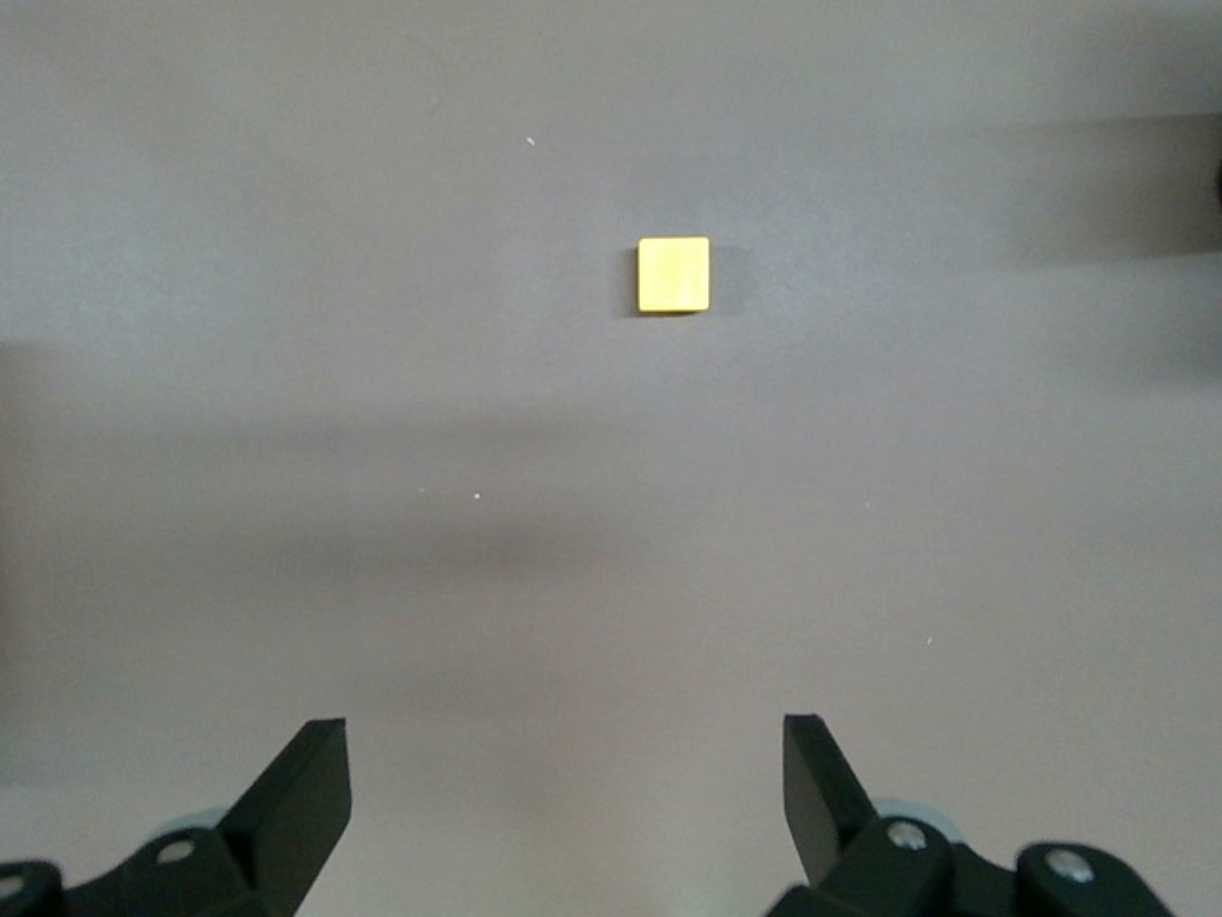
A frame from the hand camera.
Question: Before I do anything, I need to know how wide the yellow block at (673,266) is.
Answer: Around 4.9 centimeters, I'd say.

